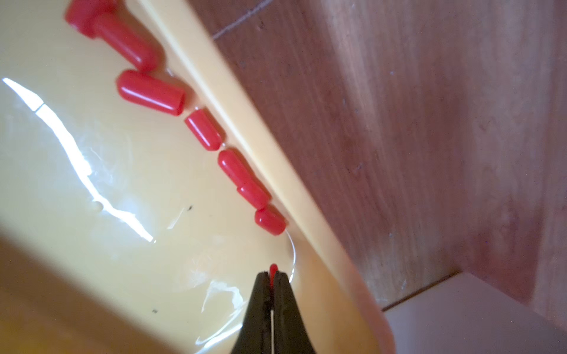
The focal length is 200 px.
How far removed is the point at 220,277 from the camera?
0.395 ft

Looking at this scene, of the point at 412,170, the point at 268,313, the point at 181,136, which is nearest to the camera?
the point at 268,313

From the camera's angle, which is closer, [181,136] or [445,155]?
[181,136]

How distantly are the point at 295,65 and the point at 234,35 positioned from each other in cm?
3.0

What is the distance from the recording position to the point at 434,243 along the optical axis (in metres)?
0.150

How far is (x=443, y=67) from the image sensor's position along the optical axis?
0.362ft

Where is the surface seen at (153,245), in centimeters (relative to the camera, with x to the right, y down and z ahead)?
(-6.7, 3.6, 10.7)

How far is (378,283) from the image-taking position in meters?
0.151

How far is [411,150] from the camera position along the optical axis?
0.122 metres

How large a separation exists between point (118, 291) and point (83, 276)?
19mm

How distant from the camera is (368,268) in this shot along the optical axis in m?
0.144

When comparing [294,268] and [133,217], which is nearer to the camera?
[133,217]

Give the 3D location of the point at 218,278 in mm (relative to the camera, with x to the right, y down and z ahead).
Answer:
(-36, 60, 120)

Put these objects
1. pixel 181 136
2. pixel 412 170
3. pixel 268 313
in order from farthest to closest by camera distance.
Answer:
pixel 412 170
pixel 181 136
pixel 268 313

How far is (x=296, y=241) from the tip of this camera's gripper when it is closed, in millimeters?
31

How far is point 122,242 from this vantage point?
0.103m

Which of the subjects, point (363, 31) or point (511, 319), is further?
point (511, 319)

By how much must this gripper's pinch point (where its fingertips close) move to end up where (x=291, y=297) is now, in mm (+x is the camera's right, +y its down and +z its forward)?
(5, -6, -19)

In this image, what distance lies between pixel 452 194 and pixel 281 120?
0.434 feet

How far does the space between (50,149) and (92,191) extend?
0.073ft

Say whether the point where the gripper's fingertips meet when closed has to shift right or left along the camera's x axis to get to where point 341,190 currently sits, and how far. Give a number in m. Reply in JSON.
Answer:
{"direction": "right", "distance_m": 0.038}

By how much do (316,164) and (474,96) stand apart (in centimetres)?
10.5

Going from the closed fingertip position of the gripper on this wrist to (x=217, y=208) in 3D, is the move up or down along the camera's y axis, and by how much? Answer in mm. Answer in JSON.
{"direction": "up", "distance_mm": 33}

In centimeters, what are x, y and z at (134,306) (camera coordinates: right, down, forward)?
(-8.3, 7.2, 11.5)

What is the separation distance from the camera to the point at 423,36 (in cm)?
10.3

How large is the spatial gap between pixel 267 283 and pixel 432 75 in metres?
0.134

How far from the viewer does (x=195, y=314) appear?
0.410 ft
